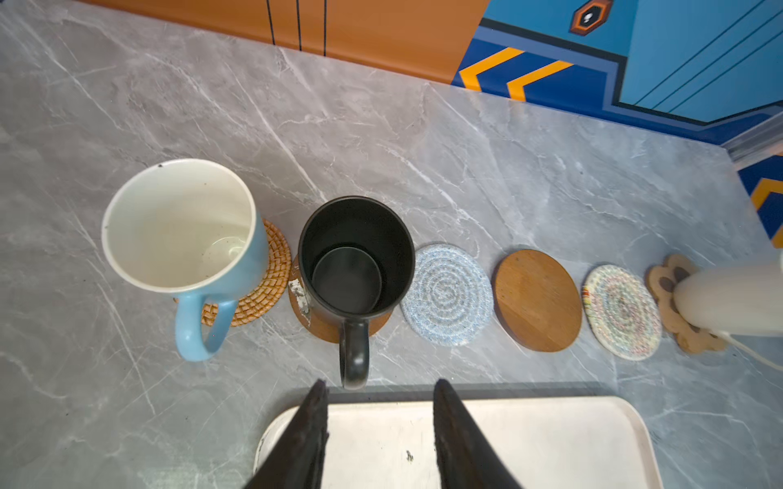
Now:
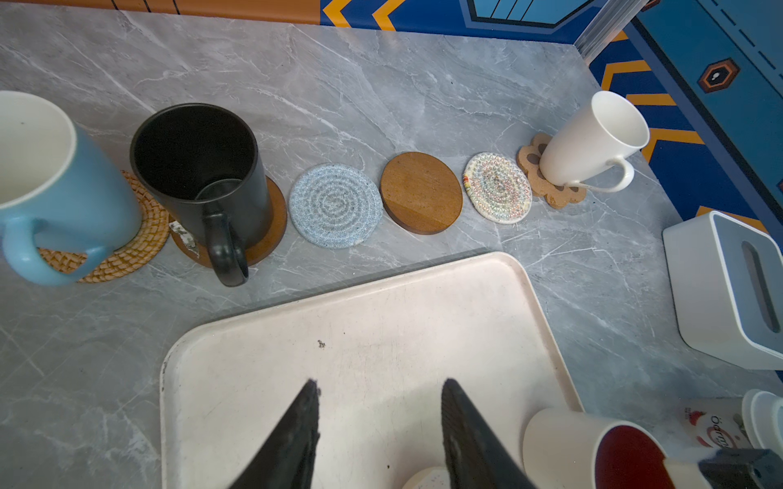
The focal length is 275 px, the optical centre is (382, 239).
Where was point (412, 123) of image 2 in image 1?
[534, 213]
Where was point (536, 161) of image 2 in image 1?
[669, 289]
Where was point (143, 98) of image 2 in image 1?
[284, 140]
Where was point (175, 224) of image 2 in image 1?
[294, 283]
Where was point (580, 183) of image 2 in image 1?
[729, 336]
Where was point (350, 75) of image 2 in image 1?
[477, 147]
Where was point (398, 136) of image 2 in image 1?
[517, 225]
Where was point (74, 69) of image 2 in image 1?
[232, 100]
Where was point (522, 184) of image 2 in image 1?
[651, 314]
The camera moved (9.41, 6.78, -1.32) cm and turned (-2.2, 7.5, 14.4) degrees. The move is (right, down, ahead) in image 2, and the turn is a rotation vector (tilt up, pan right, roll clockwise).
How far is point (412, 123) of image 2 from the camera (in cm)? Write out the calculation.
Same point in image 1: (534, 213)
Lens distortion: small
Without the rotation = (534, 213) rotated by (2.2, -7.5, -14.4) degrees = (479, 173)
Disparity in x = 479 - 412 = 67 px
Pixels from centre = 479 - 382 = 97 px
Depth = (focal length × move right - pixels from centre × move ahead) / disparity = (275 × 9.41 - 97 × (-1.32)) / 67 = (2587.75 - (-128.04)) / 67 = 2715.79 / 67 = 40.5 cm
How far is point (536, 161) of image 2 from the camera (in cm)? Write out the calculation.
Same point in image 1: (669, 289)
Lens distortion: small
Without the rotation = (669, 289) rotated by (2.2, -7.5, -14.4) degrees = (604, 213)
Disparity in x = 604 - 536 = 68 px
Pixels from centre = 604 - 382 = 222 px
Depth = (focal length × move right - pixels from centre × move ahead) / disparity = (275 × 9.41 - 222 × (-1.32)) / 68 = (2587.75 - (-293.04)) / 68 = 2880.79 / 68 = 42.4 cm
